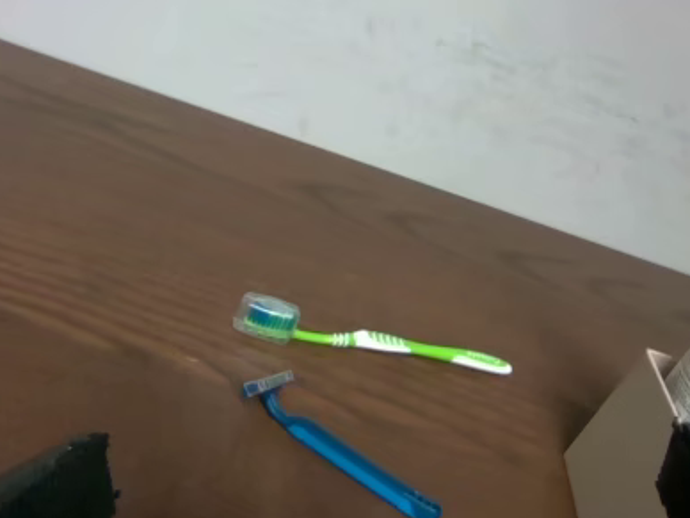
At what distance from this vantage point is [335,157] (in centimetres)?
59.7

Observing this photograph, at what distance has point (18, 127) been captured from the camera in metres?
0.463

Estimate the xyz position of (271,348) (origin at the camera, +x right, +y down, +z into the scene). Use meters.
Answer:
(-0.044, 0.053, 0.348)

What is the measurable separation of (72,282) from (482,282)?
311 millimetres

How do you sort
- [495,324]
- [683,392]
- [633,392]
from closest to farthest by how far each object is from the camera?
[683,392]
[633,392]
[495,324]

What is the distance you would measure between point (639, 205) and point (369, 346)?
40.0cm

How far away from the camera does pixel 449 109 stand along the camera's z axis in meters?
0.573

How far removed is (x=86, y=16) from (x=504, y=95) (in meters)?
0.410

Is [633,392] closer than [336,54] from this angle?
Yes

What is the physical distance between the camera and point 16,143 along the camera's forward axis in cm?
44.5

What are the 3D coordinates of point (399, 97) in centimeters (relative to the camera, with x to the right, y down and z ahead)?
(5.4, -16.1, 57.1)

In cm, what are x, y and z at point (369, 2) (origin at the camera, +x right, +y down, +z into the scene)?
(2.2, -23.7, 53.0)

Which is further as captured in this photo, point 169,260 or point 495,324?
point 495,324

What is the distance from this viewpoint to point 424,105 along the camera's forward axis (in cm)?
57.4

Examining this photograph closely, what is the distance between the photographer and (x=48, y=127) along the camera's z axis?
0.477 metres

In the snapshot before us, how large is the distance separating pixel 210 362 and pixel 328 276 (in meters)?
0.126

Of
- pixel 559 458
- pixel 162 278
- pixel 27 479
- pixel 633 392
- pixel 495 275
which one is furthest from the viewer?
pixel 495 275

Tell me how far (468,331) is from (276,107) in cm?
31.0

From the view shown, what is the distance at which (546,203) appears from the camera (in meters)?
0.615

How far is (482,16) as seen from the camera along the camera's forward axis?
52.6cm

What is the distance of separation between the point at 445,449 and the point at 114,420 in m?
0.174

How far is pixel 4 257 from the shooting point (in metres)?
0.345

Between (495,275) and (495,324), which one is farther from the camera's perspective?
(495,275)
